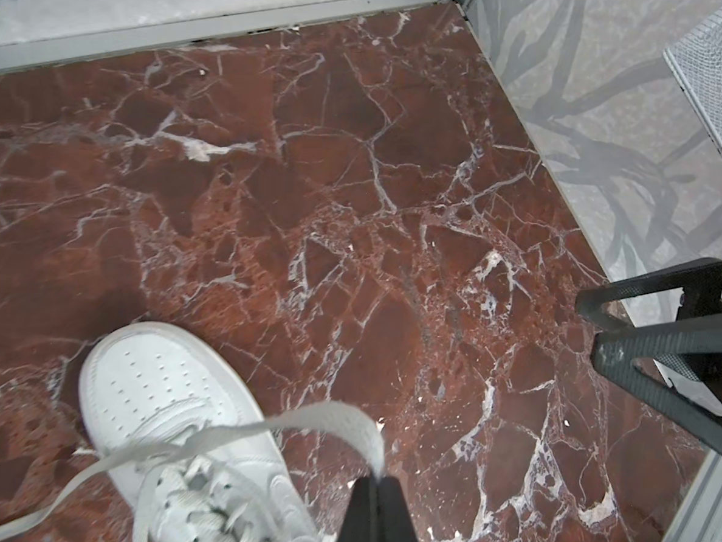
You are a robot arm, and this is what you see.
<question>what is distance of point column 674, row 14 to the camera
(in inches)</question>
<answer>It's 18.5 inches away.</answer>
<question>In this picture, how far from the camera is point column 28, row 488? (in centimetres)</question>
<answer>Looks like 28.1 centimetres.</answer>
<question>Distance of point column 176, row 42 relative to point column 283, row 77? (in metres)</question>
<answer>Best guess: 0.105 metres.</answer>
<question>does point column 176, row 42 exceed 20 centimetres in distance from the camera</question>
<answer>yes</answer>
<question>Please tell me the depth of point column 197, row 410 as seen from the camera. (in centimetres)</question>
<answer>I'd say 27.2 centimetres.</answer>
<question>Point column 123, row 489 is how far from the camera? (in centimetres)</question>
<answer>Roughly 26.3 centimetres.</answer>
